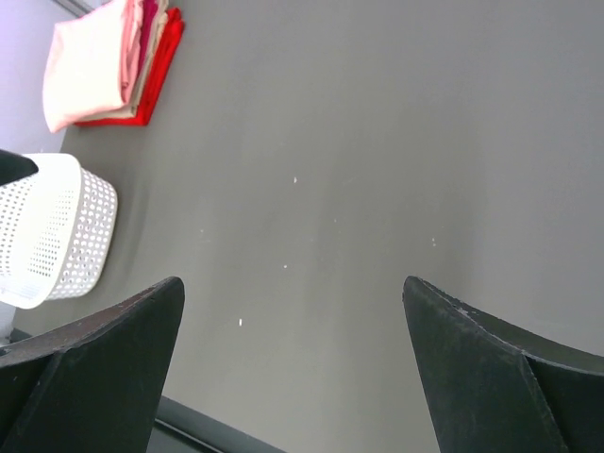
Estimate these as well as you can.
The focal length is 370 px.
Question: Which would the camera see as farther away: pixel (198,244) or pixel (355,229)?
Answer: Pixel (198,244)

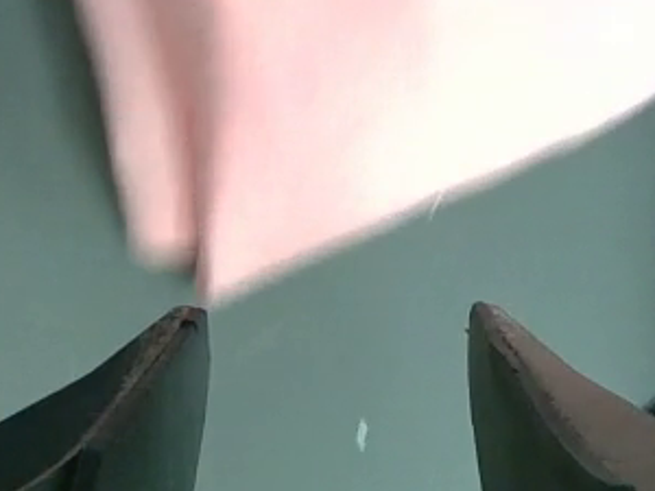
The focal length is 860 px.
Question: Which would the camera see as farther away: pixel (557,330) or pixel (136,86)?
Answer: Pixel (557,330)

